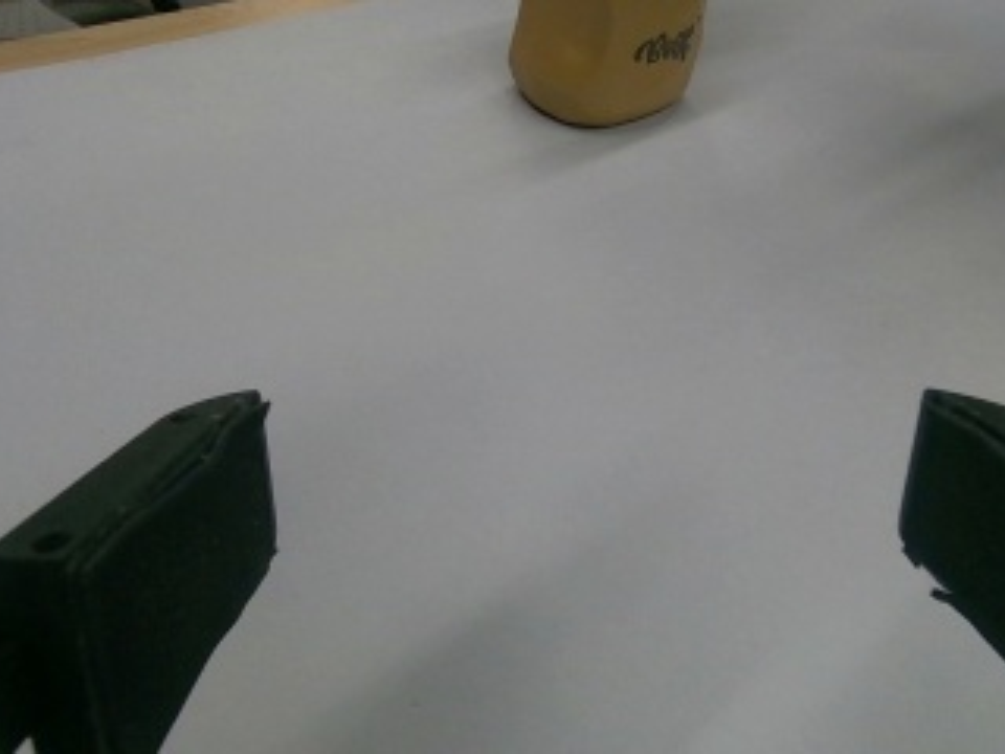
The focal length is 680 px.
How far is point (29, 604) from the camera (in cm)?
5.6
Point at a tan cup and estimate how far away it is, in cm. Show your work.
Position in the image: (604, 54)
Opposite edges: (510, 62), (692, 62)
Apparent span = 692 - 510 = 182 px
Actual span ≈ 7.9 cm
Distance = focal length × actual span / apparent span = 680 × 7.9 / 182 = 29.5 cm
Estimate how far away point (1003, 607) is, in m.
0.08
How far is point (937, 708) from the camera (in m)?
0.14
